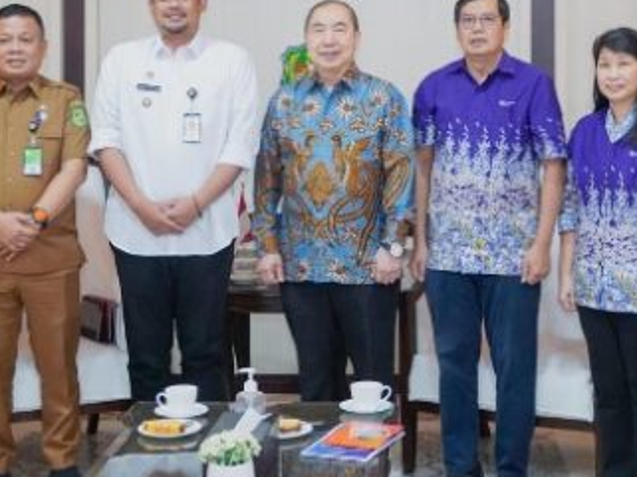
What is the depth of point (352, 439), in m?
2.592
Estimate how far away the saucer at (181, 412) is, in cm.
281.8
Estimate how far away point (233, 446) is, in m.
2.346
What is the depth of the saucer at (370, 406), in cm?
286.2
